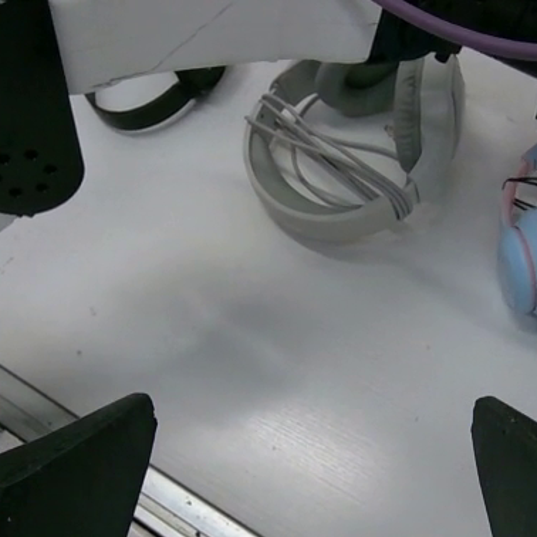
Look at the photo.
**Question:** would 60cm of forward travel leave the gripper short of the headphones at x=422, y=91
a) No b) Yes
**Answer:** a) No

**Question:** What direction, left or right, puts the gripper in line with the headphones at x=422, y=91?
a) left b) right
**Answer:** b) right

